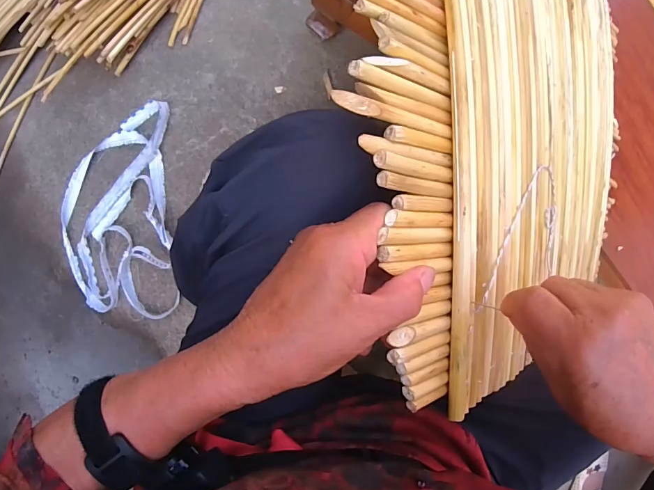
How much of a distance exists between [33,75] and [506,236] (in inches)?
27.03

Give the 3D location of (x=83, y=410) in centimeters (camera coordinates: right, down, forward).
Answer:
(-13.9, 8.8, 19.9)

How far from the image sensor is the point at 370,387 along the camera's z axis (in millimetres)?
318

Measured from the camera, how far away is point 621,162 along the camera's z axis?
0.546 m

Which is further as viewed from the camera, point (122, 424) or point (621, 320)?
point (122, 424)

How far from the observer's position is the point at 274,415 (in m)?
0.300

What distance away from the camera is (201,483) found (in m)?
0.214

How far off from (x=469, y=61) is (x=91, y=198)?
0.567 meters

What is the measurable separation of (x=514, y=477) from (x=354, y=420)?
19.0 cm

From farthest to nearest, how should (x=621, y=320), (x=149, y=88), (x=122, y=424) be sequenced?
(x=149, y=88)
(x=122, y=424)
(x=621, y=320)

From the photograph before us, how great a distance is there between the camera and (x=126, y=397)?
199mm

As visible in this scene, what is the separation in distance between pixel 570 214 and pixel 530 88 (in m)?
0.151

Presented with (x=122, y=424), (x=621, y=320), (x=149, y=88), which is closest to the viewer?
(x=621, y=320)

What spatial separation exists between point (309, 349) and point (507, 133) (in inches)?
8.14

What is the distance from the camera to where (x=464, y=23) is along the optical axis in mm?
240

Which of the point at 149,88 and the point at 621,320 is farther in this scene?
the point at 149,88

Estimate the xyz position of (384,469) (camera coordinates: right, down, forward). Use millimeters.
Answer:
(33, 135, 231)

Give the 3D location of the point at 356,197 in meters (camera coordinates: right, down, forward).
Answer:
(0.016, -0.026, 0.236)

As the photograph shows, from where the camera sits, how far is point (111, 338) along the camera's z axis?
2.082 ft

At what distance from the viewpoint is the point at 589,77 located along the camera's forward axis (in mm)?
402

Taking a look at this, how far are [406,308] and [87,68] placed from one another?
0.626 metres

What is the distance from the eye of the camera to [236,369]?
195 mm
